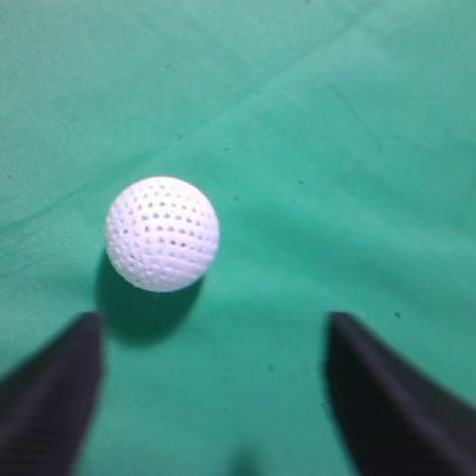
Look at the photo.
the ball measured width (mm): 38
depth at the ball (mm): 155
